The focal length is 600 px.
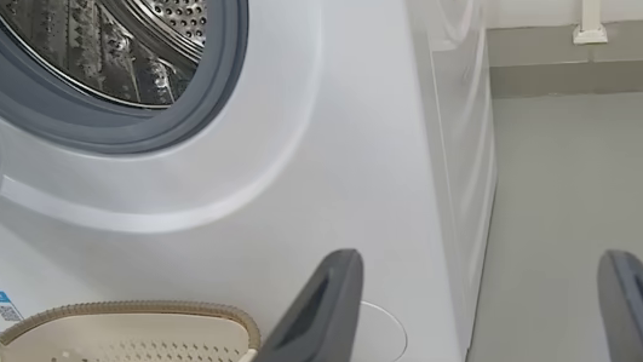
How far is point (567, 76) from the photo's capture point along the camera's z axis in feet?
3.68

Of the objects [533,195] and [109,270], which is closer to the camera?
[109,270]

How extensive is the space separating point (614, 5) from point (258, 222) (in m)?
1.03

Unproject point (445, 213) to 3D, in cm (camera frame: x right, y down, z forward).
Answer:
(10.5, 2.9, 51.9)

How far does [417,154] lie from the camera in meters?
0.47

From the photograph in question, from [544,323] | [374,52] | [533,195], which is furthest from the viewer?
[533,195]

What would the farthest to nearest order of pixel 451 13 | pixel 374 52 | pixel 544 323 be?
pixel 544 323 → pixel 451 13 → pixel 374 52

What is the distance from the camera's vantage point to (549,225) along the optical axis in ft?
2.65

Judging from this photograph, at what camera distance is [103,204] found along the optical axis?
2.078ft

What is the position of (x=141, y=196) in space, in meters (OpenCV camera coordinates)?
(-0.165, 0.015, 0.615)

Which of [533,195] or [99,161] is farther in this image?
[533,195]

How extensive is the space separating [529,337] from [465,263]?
126 mm

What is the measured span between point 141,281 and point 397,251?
0.28m

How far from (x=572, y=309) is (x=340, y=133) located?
0.38 m

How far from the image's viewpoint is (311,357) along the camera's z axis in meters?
0.08

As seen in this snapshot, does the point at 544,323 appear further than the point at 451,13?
Yes

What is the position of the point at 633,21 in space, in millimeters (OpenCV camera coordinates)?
(674, -352, 1216)

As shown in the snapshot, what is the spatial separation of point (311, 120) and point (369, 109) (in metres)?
0.05

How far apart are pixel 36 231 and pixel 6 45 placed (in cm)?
18.0

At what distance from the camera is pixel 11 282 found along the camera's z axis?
728mm

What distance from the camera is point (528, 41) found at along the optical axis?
3.954 feet

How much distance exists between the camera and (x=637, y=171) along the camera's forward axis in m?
0.87

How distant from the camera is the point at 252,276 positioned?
607 mm
